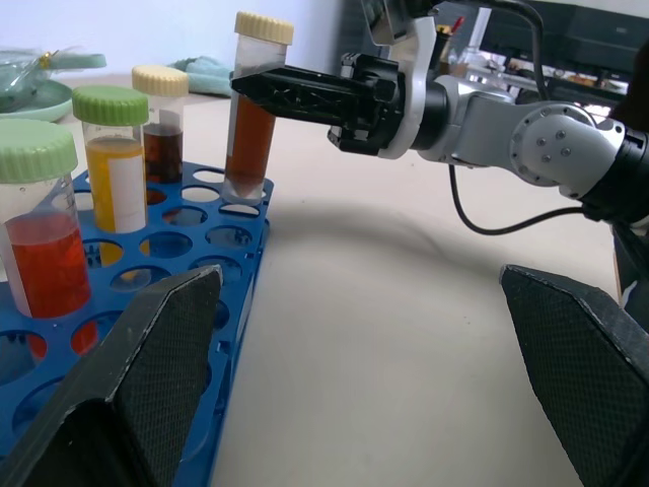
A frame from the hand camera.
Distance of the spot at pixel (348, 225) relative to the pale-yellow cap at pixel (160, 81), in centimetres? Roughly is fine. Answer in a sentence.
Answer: The Euclidean distance from the pale-yellow cap at pixel (160, 81) to the spot at pixel (348, 225) measures 20 centimetres.
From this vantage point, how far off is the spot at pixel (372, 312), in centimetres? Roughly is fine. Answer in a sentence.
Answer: From where the picture was taken, the spot at pixel (372, 312) is about 28 centimetres away.
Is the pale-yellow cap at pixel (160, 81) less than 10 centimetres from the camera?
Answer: Nope
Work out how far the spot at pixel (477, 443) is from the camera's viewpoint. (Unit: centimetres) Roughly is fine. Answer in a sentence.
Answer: The range from the camera to the spot at pixel (477, 443) is 20 centimetres.
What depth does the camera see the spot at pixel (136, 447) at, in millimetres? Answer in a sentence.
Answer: In camera coordinates, the spot at pixel (136, 447) has a depth of 60 millimetres.
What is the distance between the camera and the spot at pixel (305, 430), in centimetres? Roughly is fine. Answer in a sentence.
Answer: The spot at pixel (305, 430) sits 19 centimetres from the camera.
